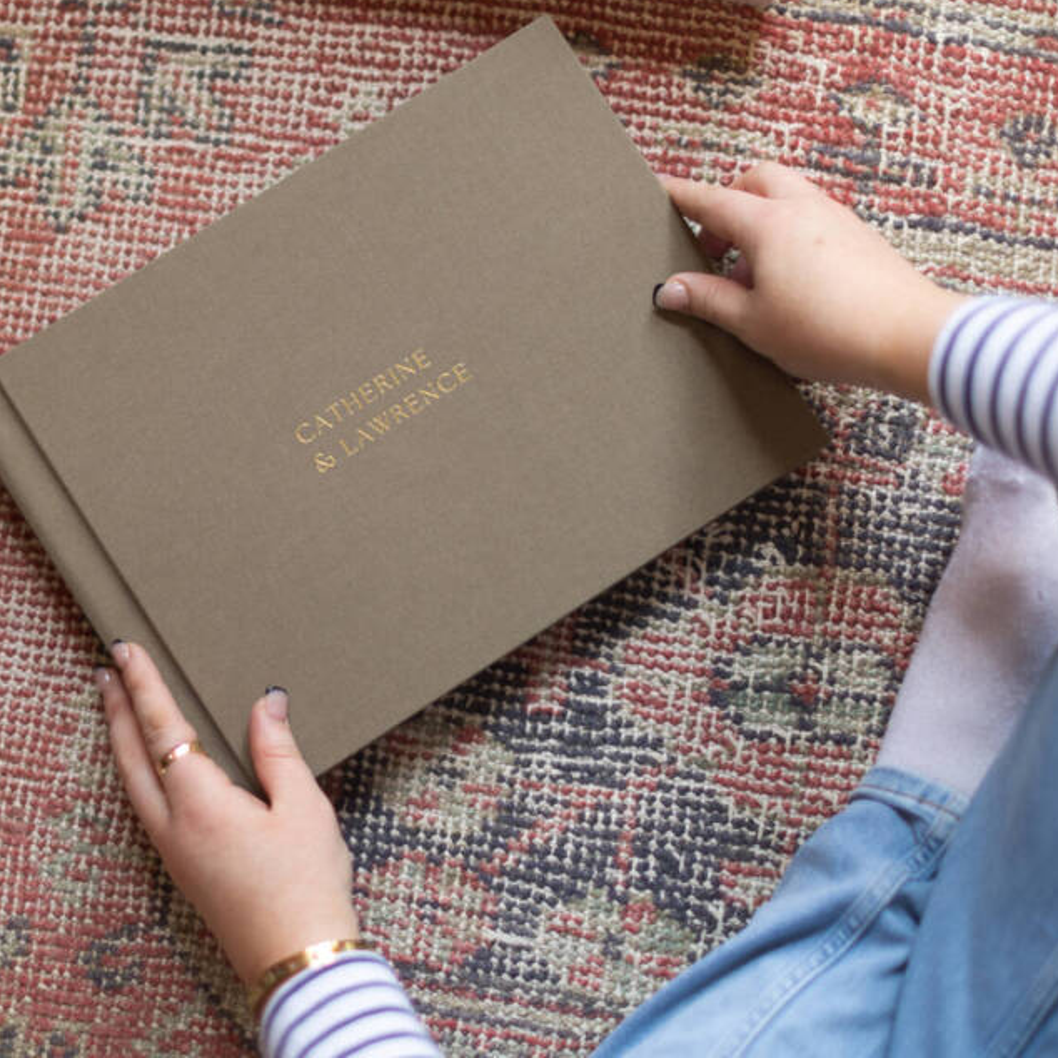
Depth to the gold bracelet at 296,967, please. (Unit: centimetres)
The depth is 82.4 centimetres.

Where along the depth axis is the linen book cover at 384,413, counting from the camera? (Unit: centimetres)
85.3 centimetres.

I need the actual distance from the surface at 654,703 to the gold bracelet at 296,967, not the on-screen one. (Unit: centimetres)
Just about 20.4 centimetres.

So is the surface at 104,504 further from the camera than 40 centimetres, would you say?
yes

